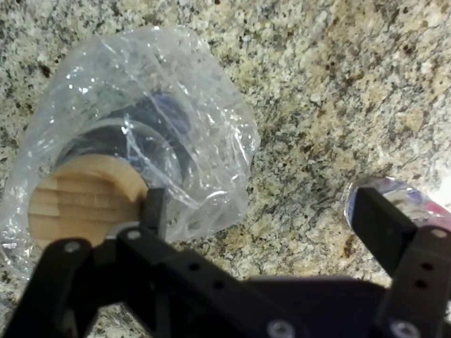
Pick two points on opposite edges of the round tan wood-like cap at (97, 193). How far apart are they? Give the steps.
Real span ≈ 5.1 cm
Opposite edges: (31, 235), (135, 170)
Apparent span = √((135 - 31)² + (235 - 170)²) = 123 px
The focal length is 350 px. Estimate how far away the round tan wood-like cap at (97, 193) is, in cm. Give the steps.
Depth = focal length · real span / apparent span = 350 · 5.1 / 123 = 14.5 cm
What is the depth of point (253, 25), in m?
0.330
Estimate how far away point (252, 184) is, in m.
0.374
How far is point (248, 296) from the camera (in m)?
0.079
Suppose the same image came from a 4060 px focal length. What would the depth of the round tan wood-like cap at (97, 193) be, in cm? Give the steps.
Depth = focal length · real span / apparent span = 4060 · 5.1 / 123 = 168.3 cm
